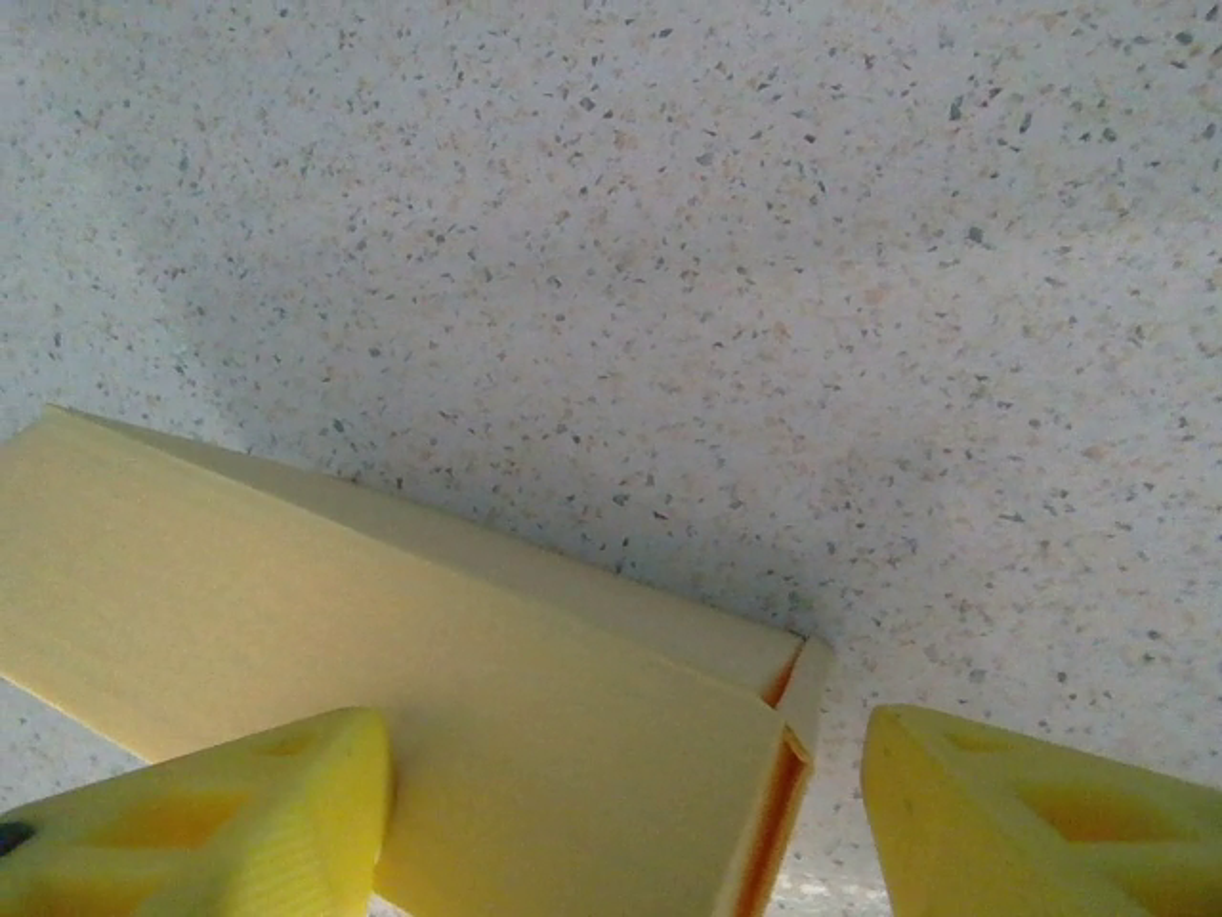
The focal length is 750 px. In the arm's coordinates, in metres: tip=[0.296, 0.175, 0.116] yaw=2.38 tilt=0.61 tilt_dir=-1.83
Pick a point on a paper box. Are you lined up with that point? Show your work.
Paper box: at (604, 736)
Going straight down, the gripper lands at: (627, 741)
Gap right in the picture ≈ -0.003 m
Gap up in the picture ≈ 0.000 m
Picture right, in the arm's axes = (cos(yaw), sin(yaw)) = (cos(2.38), sin(2.38)) = (-0.724, 0.690)
Picture up, in the arm's axes = (-sin(yaw), cos(yaw)) = (-0.690, -0.724)
Move = gap right × picture right + gap up × picture up = -0.003 × (-0.724, 0.690) + 0.000 × (-0.690, -0.724) = (0.002, -0.002) m
Target = tip + move = (0.296, 0.175) + (0.002, -0.002) = (0.298, 0.173) m
Length of the move = √(0.002² + (-0.002)²) = 0.003 m
Lined up (within 0.02 m)? 0.003 < 0.02, so yes
